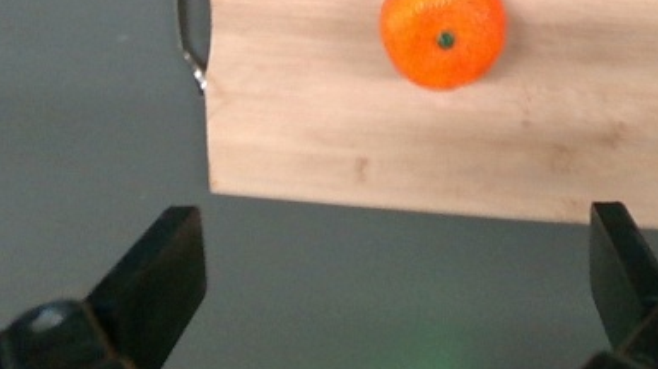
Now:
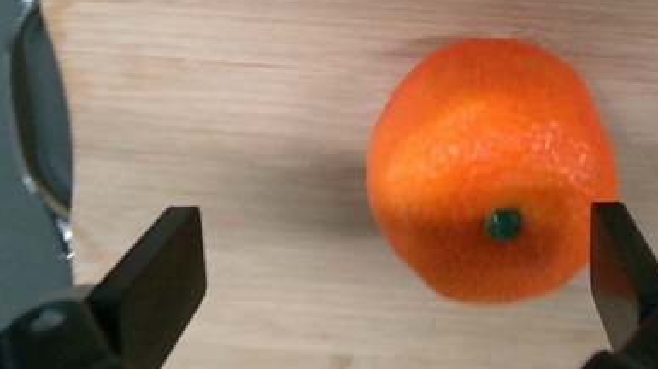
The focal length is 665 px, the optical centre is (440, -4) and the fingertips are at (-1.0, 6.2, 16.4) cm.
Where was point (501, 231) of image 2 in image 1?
[444, 42]
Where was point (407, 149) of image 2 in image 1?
[398, 6]
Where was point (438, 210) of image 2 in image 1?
[413, 32]
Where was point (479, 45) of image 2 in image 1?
out of view
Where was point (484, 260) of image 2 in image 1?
[436, 58]
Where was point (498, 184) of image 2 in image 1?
[442, 19]
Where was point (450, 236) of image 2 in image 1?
[419, 45]
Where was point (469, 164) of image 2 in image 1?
[428, 9]
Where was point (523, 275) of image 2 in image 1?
[457, 68]
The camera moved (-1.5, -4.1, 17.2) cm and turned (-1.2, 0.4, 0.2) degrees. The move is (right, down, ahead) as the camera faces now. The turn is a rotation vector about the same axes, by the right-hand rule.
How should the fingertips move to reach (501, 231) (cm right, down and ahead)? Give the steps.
Match in image 1: (444, 42)
Lens distortion: small
Without the rotation = (444, 42) rotated by (1.2, -0.4, -0.2) degrees = (439, 28)
Parallax in y = 28 - 231 = -203 px
Pixels from centre = 28 - (-4) = 32 px
Depth = (focal length * move down - pixels from centre * move ahead) / parallax = (665 * (-4.1) - 32 * 17.2) / (-203) = (-2726.5 - 550.4) / (-203) = -3276.9 / (-203) = 16.1 cm
Right of the camera = (x - centre x) * depth / focal length = (501 - 440) * 16.1 / 665 = 1.5 cm
Down from the camera = (y - centre y) * depth / focal length = (231 - (-4)) * 16.1 / 665 = 5.7 cm
Offset = (right, down, depth) - fingertips = (1.5, 5.7, 16.1) - (-1.0, 6.2, 16.4) = (2.5, -0.5, -0.3) cm
Would closing now pinch that exact spot? maybe
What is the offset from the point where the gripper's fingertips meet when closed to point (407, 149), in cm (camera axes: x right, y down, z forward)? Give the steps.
Match in image 1: (398, 6)
Lens distortion: small
Without the rotation = (398, 6) rotated by (1.2, -0.4, -0.2) degrees = (393, -8)
Parallax in y = -8 - 149 = -157 px
Pixels from centre = -8 - (-4) = -4 px
Depth = (focal length * move down - pixels from centre * move ahead) / parallax = (665 * (-4.1) - (-4) * 17.2) / (-157) = (-2726.5 - (-68.8)) / (-157) = -2657.7 / (-157) = 16.9 cm
Right of the camera = (x - centre x) * depth / focal length = (407 - 440) * 16.9 / 665 = -0.8 cm
Down from the camera = (y - centre y) * depth / focal length = (149 - (-4)) * 16.9 / 665 = 3.9 cm
Offset = (right, down, depth) - fingertips = (-0.8, 3.9, 16.9) - (-1.0, 6.2, 16.4) = (0.2, -2.3, 0.5) cm
Would closing now pinch that exact spot? no
